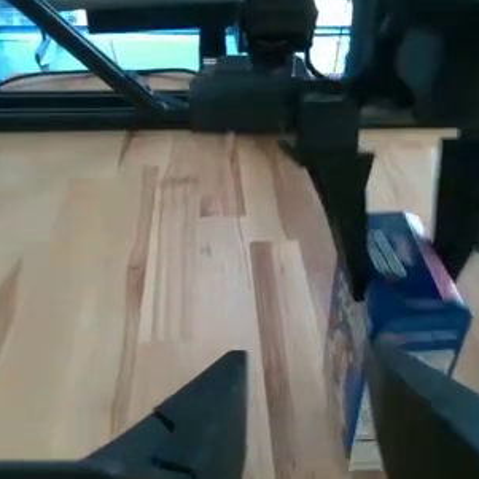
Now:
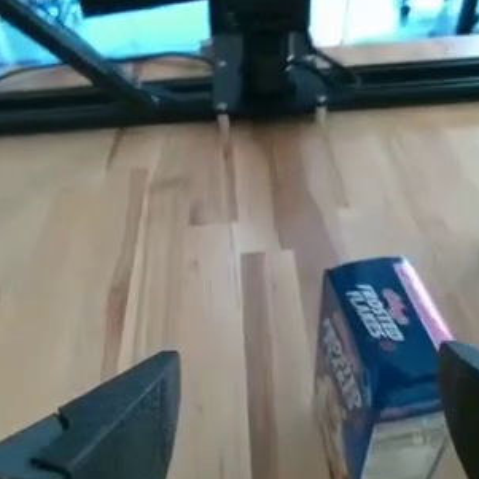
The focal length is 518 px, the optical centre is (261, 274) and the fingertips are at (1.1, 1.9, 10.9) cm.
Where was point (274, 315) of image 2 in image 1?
[283, 294]
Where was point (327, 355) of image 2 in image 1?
[339, 307]
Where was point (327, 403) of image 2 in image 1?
[334, 357]
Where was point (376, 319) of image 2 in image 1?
[383, 257]
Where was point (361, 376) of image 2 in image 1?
[364, 313]
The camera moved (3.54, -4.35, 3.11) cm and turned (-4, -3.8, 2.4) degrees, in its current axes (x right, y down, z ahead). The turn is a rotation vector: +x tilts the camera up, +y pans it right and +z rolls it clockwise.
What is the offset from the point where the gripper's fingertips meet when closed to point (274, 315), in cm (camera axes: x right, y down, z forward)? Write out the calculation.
Match in image 1: (283, 294)
Lens distortion: small
With the camera's turn undone = (283, 294) rotated by (4, 3.8, -2.4) degrees = (318, 256)
Shift in y = 256 - 315 = -59 px
Pixels from centre = 256 - 274 = -18 px
Depth = (focal length · move down - pixels from centre · move ahead) / shift = (518 · (-4.35) - (-18) · 3.11) / (-59) = (-2253.3 - (-55.98)) / (-59) = -2197.32 / (-59) = 37.2 cm
Right of the camera = (x - centre x) · depth / focal length = (274 - 261) · 37.2 / 518 = 0.9 cm
Down from the camera = (y - centre y) · depth / focal length = (315 - 274) · 37.2 / 518 = 2.9 cm
From the fingertips = (right, down, depth) - fingertips = (0.9, 2.9, 37.2) - (1.1, 1.9, 10.9) = (-0.2, 1.0, 26.3) cm
Between the fingers? no
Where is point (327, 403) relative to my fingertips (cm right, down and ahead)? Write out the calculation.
Match in image 1: (334, 357)
Lens distortion: small
With the camera's turn undone = (334, 357) rotated by (4, 3.8, -2.4) degrees = (371, 317)
Shift in y = 317 - 403 = -86 px
Pixels from centre = 317 - 274 = 43 px
Depth = (focal length · move down - pixels from centre · move ahead) / shift = (518 · (-4.35) - 43 · 3.11) / (-86) = (-2253.3 - 133.73) / (-86) = -2387.03 / (-86) = 27.8 cm
Right of the camera = (x - centre x) · depth / focal length = (327 - 261) · 27.8 / 518 = 3.5 cm
Down from the camera = (y - centre y) · depth / focal length = (403 - 274) · 27.8 / 518 = 6.9 cm
From the fingertips = (right, down, depth) - fingertips = (3.5, 6.9, 27.8) - (1.1, 1.9, 10.9) = (2.4, 5.0, 16.9) cm
Between the fingers? no
